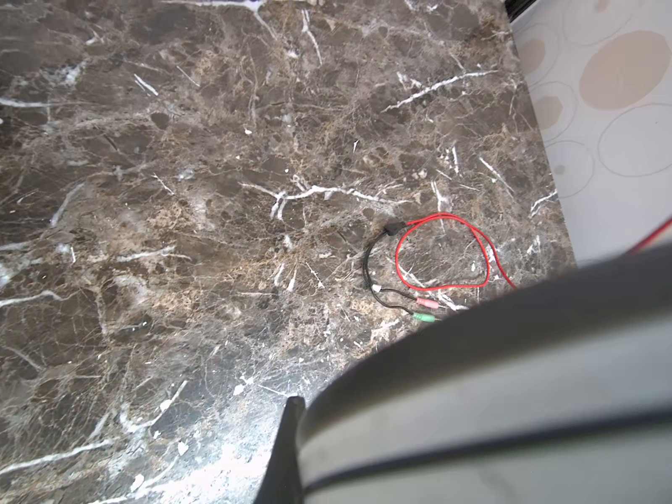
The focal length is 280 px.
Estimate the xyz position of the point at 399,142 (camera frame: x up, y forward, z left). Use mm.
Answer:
(141, 400, -85)

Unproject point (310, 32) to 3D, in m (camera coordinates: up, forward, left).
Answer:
(0.262, 0.358, 0.034)

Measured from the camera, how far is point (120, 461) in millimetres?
221

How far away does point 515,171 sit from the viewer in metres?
0.504

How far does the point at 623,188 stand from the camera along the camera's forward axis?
532mm

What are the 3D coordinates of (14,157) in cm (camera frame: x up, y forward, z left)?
(7.4, 21.3, 26.9)

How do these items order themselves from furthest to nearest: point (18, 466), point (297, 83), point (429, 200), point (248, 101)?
1. point (429, 200)
2. point (297, 83)
3. point (248, 101)
4. point (18, 466)

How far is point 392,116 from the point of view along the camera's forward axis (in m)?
0.401

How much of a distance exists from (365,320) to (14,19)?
0.429m

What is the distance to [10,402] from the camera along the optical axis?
195 millimetres

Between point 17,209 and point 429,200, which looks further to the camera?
point 429,200

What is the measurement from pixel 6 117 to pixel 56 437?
25.0 cm

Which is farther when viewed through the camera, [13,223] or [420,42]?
[420,42]

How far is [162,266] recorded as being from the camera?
252mm

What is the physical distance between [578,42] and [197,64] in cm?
65.4

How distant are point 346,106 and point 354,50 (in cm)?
8.1

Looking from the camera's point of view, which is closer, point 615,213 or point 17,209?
point 17,209

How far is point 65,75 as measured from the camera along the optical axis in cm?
23.5

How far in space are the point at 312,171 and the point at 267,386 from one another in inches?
8.90

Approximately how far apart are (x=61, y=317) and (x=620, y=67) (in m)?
0.824

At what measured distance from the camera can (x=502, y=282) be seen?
1.488ft

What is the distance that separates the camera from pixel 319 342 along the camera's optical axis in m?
0.311

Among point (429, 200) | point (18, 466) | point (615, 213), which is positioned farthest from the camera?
point (615, 213)
